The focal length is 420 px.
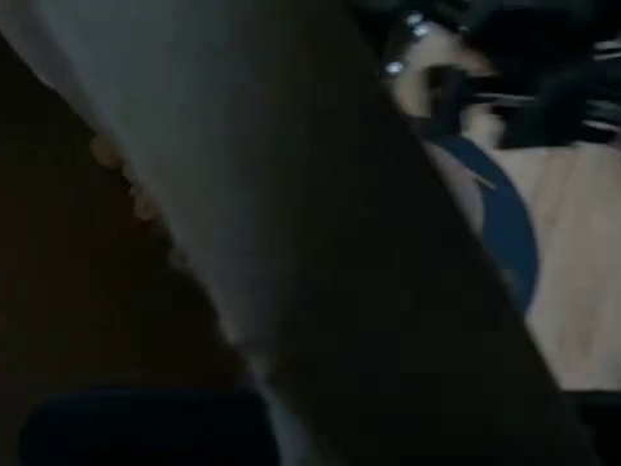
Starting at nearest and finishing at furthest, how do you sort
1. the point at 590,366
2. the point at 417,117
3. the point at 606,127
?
the point at 606,127, the point at 590,366, the point at 417,117

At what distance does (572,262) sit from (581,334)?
0.104 metres

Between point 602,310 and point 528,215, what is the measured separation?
0.531ft

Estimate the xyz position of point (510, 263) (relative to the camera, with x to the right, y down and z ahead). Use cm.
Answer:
(27.7, 4.2, 57.1)

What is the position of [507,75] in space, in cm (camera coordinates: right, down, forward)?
(18.4, -14.6, 38.5)

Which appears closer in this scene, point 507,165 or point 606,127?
point 606,127

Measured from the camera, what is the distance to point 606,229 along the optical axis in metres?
0.619

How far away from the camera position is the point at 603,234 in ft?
2.015

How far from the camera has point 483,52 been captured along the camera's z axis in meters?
0.727

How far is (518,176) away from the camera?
634 mm

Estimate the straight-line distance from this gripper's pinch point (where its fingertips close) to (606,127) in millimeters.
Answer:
360

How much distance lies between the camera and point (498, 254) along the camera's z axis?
57.4cm

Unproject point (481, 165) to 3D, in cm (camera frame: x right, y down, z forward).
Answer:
(26.1, -10.3, 63.2)

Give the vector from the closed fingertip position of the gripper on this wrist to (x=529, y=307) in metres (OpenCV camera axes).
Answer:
(0.282, 0.080, 0.442)

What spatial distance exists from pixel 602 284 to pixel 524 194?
0.165 meters

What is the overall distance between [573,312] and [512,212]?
0.158m

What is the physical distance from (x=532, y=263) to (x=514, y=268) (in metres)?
0.031

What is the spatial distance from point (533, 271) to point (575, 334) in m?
0.097

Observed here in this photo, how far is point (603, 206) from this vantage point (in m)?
0.635

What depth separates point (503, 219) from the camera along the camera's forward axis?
59.7 cm

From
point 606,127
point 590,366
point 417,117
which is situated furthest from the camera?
point 417,117

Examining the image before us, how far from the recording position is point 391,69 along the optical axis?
0.631 meters

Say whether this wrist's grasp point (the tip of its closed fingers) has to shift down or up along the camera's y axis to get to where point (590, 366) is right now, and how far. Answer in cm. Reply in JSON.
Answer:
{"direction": "down", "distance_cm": 15.4}

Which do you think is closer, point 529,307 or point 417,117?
point 529,307

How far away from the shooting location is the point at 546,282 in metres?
0.569

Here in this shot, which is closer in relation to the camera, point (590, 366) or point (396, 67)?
point (590, 366)
